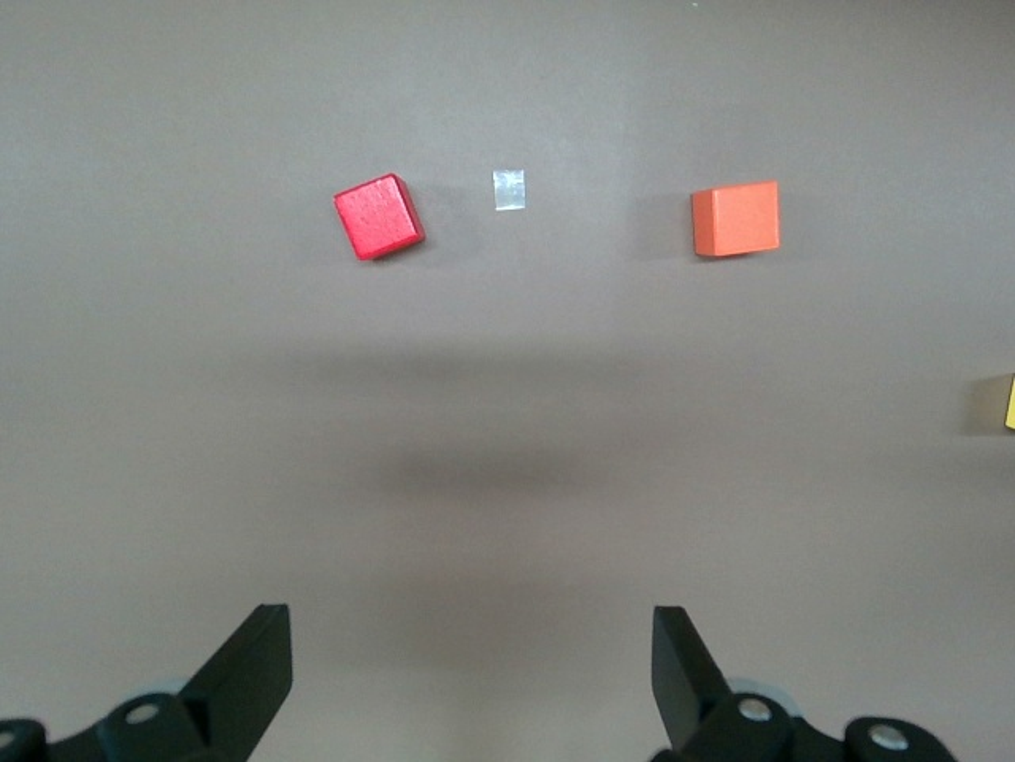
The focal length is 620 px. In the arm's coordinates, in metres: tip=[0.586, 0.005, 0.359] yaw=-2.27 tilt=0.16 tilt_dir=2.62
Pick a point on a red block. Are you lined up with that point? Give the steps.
Red block: at (375, 210)
Going straight down, the gripper lands at: (487, 355)
Offset right in the picture ≈ -0.078 m
Offset up in the picture ≈ 0.119 m
Picture right, in the arm's axes = (cos(yaw), sin(yaw)) = (cos(-2.27), sin(-2.27)) = (-0.644, -0.765)
Picture up, in the arm's axes = (-sin(yaw), cos(yaw)) = (0.765, -0.644)
Move = offset right × picture right + offset up × picture up = -0.078 × (-0.644, -0.765) + 0.119 × (0.765, -0.644) = (0.141, -0.017) m
New position = tip + move = (0.586, 0.005) + (0.141, -0.017) = (0.727, -0.012) m
Distance to move = √(0.141² + (-0.017)²) = 0.142 m
Lined up (within 0.02 m)? 0.142 ≥ 0.02, so no
